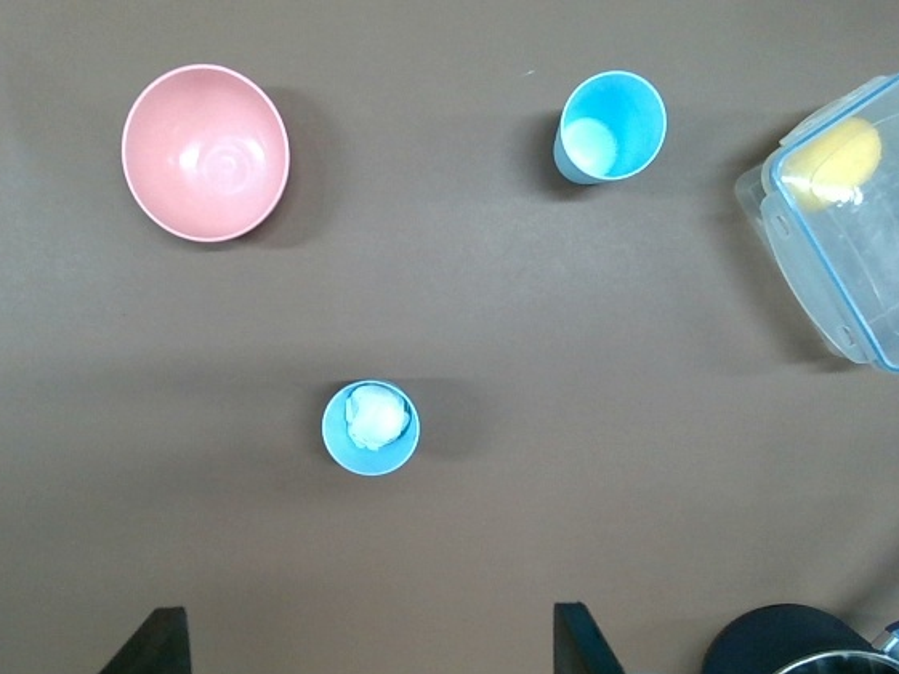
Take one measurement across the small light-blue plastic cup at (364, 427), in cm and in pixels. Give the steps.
Actual span ≈ 8.3 cm
Opposite edges: (322, 427), (419, 427)
Apparent span = 419 - 322 = 97 px
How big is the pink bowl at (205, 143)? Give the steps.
Actual span ≈ 13.6 cm
Opposite edges: (205, 64), (205, 240)
Apparent span = 240 - 64 = 176 px
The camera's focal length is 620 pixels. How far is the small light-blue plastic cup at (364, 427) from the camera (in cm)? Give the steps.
Depth = focal length · actual span / apparent span = 620 · 8.3 / 97 = 53.1 cm
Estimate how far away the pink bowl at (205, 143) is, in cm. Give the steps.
Depth = focal length · actual span / apparent span = 620 · 13.6 / 176 = 47.9 cm
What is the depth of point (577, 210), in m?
0.532
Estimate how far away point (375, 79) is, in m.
0.522
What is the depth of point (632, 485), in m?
0.569
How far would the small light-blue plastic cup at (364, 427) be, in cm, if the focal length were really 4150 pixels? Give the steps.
Depth = focal length · actual span / apparent span = 4150 · 8.3 / 97 = 355.1 cm
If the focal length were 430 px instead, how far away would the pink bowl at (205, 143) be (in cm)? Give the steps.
Depth = focal length · actual span / apparent span = 430 · 13.6 / 176 = 33.2 cm
